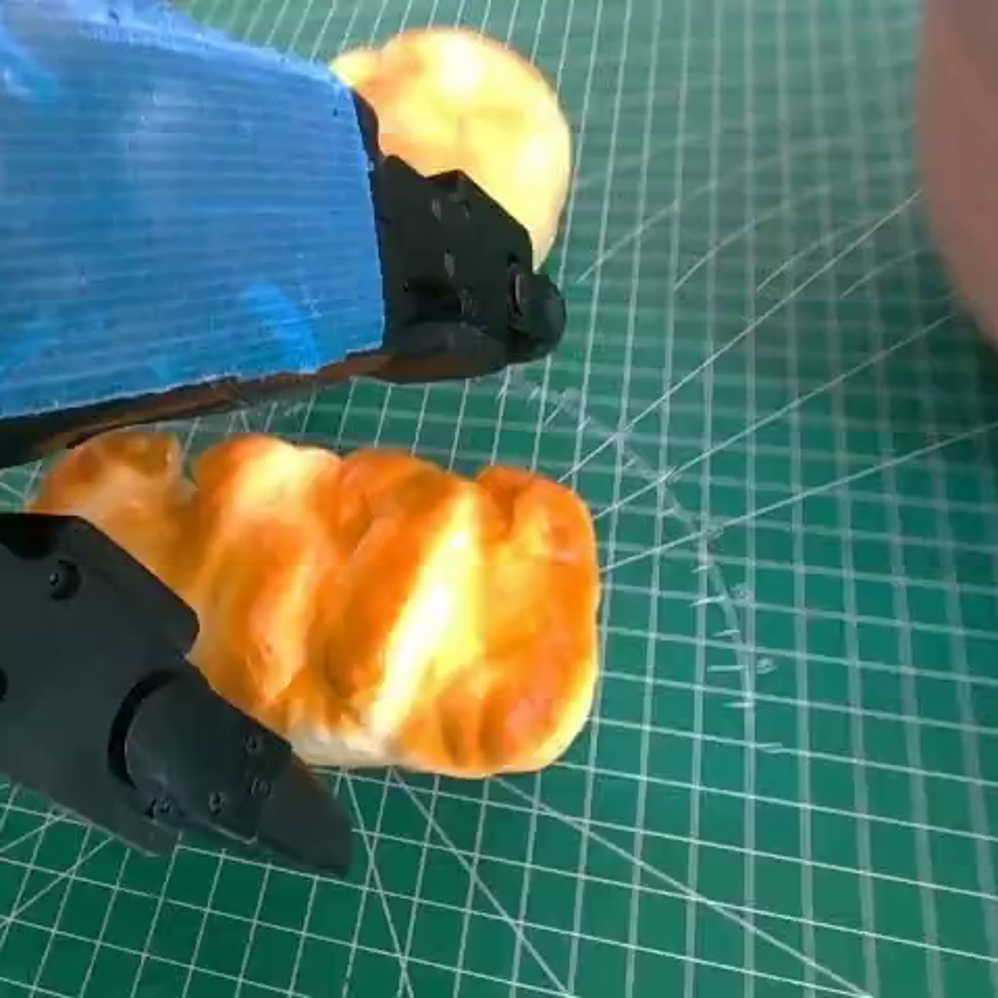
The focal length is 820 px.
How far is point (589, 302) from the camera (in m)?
0.215
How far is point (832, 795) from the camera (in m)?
0.152
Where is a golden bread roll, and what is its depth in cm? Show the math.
Location: (466, 104)
Edges: (381, 50), (566, 189)
Apparent size = √((566 - 381)² + (189 - 50)²) = 231 px
Real size ≈ 5.6 cm
Distance from the camera = focal length · real size / apparent size = 820 · 5.6 / 231 = 19.9 cm
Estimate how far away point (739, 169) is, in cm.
23.3
